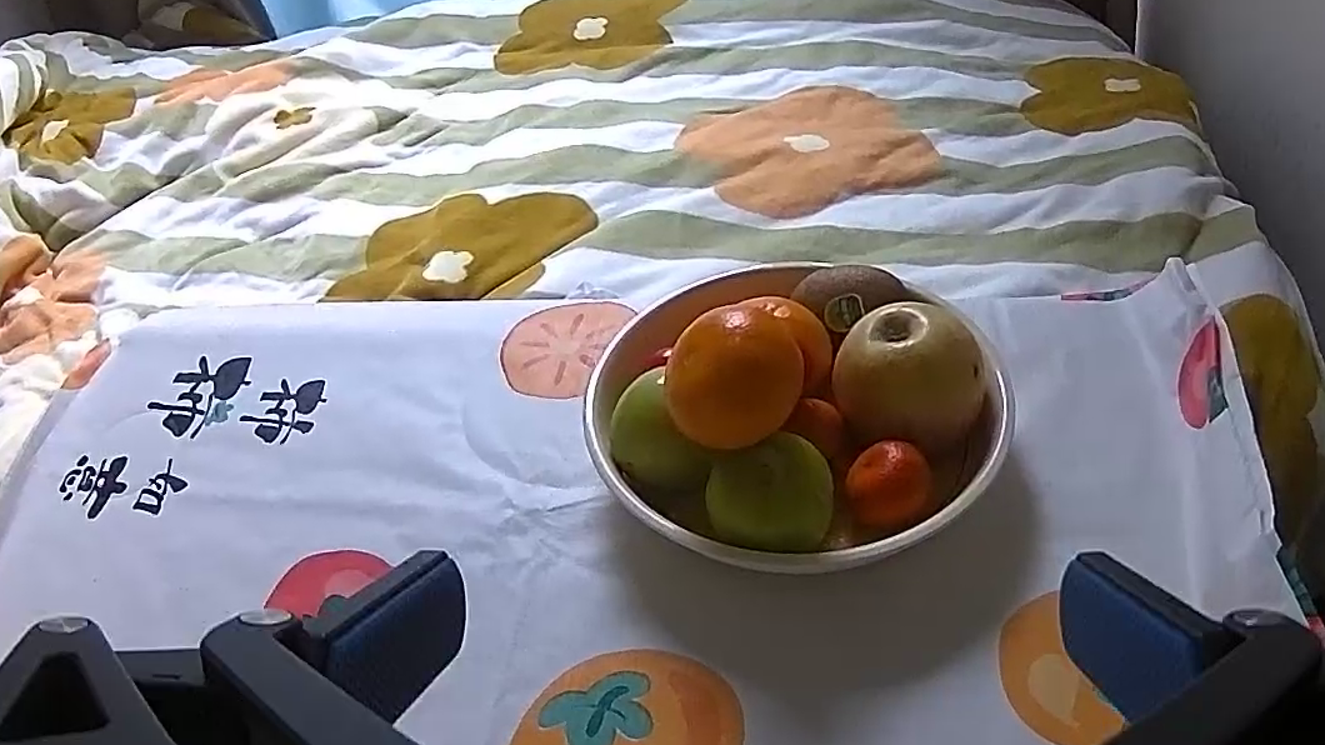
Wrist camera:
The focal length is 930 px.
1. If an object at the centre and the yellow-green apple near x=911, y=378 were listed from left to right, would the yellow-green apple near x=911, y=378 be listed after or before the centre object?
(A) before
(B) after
(B)
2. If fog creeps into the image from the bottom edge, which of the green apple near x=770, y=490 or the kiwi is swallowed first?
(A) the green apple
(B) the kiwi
(A)
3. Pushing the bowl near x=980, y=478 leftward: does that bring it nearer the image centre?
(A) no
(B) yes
(B)
